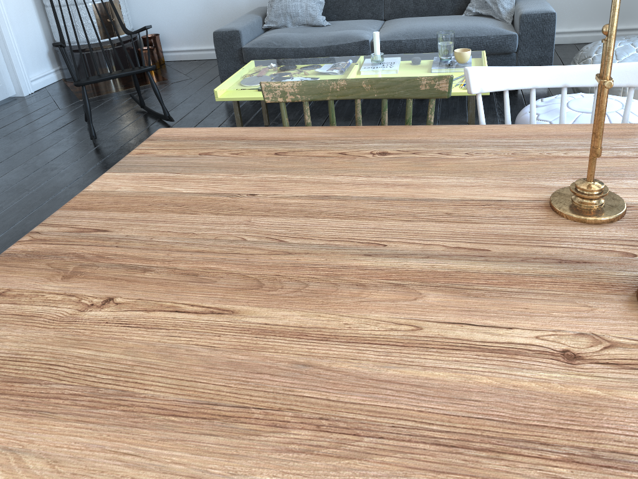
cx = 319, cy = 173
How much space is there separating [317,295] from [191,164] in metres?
0.57

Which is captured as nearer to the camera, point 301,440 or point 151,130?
point 301,440

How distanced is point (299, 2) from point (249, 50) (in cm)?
61

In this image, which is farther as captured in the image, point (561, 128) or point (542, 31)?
point (542, 31)

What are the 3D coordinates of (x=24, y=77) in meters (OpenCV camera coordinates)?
(-2.56, -0.84, 4.78)

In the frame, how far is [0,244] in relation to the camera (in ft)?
8.02

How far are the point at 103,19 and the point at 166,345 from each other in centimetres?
479

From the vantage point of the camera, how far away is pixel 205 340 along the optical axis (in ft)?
2.29

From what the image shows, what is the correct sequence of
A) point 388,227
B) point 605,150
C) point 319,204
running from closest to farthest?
point 388,227 → point 319,204 → point 605,150

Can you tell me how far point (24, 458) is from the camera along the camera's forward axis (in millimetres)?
560

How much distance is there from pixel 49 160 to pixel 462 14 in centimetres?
312

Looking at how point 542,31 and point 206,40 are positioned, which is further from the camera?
point 206,40

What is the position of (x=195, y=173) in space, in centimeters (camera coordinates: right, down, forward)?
(-26, 0, 117)

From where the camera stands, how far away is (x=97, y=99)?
446 cm

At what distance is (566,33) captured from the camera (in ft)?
14.9

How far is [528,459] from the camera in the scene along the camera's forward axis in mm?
508

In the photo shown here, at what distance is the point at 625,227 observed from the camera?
0.84 metres

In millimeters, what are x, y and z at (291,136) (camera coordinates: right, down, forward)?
(-64, -90, 1304)

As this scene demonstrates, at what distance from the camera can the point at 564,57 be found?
13.9ft

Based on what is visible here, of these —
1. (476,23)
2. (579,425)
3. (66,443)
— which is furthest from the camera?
(476,23)

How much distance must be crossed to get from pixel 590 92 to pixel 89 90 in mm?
3900

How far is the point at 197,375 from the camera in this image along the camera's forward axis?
644 millimetres

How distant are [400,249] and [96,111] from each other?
381 cm
